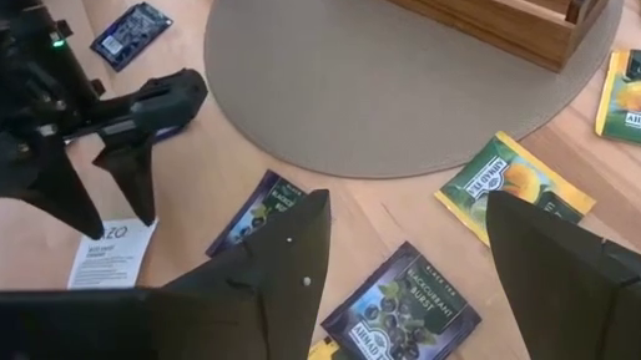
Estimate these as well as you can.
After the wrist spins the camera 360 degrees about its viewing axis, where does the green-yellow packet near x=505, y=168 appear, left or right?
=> right
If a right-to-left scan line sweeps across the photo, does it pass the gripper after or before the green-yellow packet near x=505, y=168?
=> after
